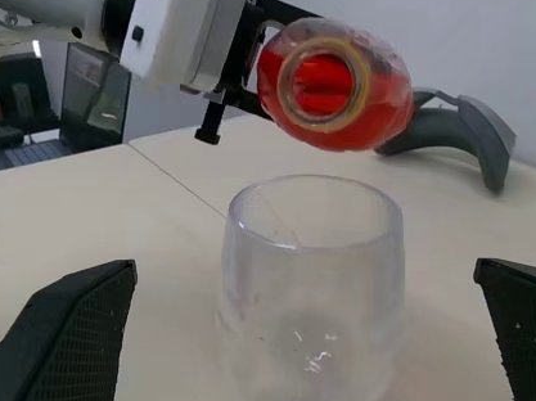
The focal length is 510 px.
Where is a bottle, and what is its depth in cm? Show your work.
Position in the image: (332, 82)
Edge pixels: (260, 58), (409, 116)
Span in pixels = √((409 − 260)² + (116 − 58)²) = 160 px
Actual span ≈ 6.7 cm
Depth = focal length × actual span ÷ span in pixels = 510 × 6.7 ÷ 160 = 21.4 cm
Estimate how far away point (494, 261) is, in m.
0.098
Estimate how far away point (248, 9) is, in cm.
21.4
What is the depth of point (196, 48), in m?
0.185
